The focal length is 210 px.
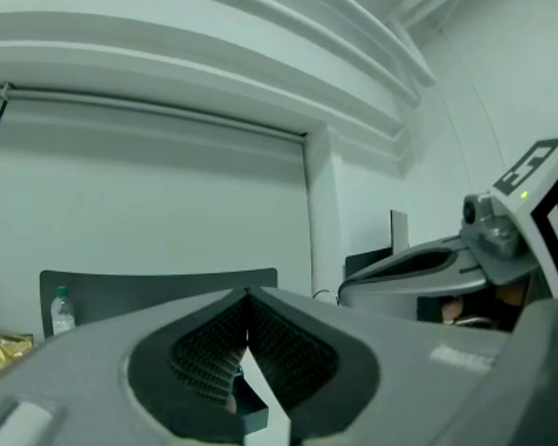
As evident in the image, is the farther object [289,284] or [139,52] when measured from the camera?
[289,284]

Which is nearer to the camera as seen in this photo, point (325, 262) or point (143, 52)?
point (143, 52)

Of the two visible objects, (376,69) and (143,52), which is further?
(376,69)

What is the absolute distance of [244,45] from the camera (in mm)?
800

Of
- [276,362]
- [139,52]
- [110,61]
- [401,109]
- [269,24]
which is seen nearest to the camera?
[276,362]

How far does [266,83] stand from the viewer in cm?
100.7

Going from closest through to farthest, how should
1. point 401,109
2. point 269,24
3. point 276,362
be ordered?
1. point 276,362
2. point 269,24
3. point 401,109

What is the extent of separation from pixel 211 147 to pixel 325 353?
1.10 meters

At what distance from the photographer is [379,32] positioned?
2.451 feet

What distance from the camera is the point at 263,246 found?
1.13 m

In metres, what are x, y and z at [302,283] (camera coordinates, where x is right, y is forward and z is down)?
(0.142, 1.254, 0.364)

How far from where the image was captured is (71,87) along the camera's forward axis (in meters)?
0.55

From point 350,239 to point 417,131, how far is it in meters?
1.40

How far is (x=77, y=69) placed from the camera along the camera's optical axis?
47.6 cm

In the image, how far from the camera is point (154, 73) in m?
0.65

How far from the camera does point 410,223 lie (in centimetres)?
179.6

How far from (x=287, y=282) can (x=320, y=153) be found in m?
0.81

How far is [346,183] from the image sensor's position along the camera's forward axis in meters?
1.28

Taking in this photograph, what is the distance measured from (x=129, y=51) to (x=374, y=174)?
69.15 inches

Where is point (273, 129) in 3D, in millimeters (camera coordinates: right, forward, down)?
(-26, 1203, -580)

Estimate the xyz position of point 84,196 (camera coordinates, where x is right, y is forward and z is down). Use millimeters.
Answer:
(-824, 655, -80)

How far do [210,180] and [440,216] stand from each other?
187.1cm

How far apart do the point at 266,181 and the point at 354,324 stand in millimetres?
1139
